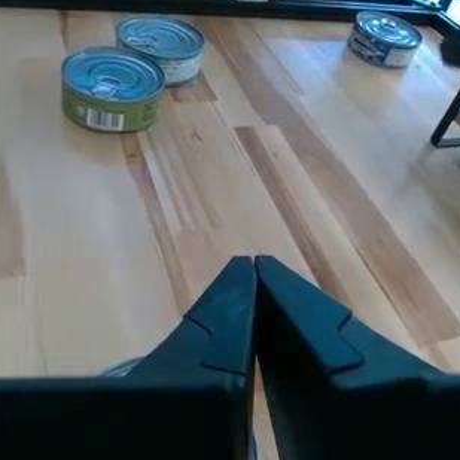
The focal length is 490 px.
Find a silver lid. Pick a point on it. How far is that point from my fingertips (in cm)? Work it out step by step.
Where the fingertips would meet: at (260, 275), depth ≈ 10.9 cm
Silver lid: at (106, 72), depth ≈ 40.2 cm
Forward = object depth - fingertip depth = 40.2 - 10.9 = 29.3 cm
Right of the fingertips ≈ -10.0 cm
Down from the fingertips ≈ -11.9 cm
Total distance = √(forward² + right² + down²) = √(29.3² + (-10.0)² + (-11.9)²) = 33.2 cm
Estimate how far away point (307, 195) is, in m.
0.388
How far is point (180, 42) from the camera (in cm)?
46.6
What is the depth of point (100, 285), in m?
0.290
